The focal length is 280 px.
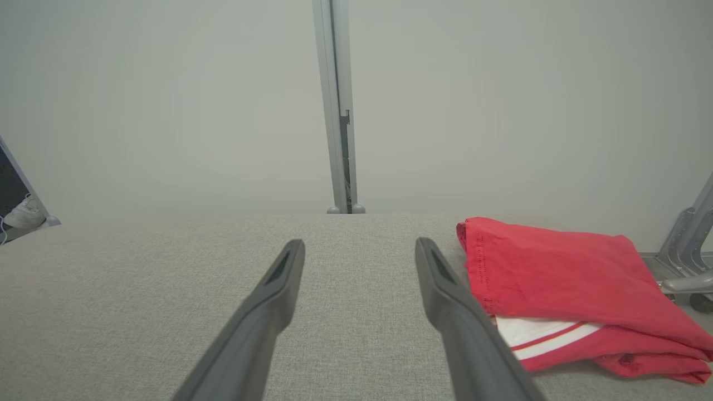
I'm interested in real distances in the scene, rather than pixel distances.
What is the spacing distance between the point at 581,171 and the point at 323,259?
749 millimetres

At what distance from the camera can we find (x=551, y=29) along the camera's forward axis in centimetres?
56.8

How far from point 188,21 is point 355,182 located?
53.9 centimetres

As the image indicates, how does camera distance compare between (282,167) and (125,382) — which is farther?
(282,167)

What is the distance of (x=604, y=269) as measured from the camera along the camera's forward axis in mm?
252

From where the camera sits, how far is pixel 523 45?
23.15 inches

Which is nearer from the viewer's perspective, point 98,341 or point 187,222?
point 98,341

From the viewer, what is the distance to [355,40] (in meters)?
0.613

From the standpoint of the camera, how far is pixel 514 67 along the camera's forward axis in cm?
61.0

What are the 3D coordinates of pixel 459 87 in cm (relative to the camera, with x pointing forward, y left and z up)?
(63.9, -24.1, 31.8)

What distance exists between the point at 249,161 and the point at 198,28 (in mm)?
319

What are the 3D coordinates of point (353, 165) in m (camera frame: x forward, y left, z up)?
(0.756, 0.008, 0.157)

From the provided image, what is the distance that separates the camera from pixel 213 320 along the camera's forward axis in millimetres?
282

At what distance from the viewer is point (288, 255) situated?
0.096 metres

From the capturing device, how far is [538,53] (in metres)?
0.592

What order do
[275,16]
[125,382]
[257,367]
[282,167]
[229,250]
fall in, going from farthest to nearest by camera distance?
[282,167] → [275,16] → [229,250] → [125,382] → [257,367]

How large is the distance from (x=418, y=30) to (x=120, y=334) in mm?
730
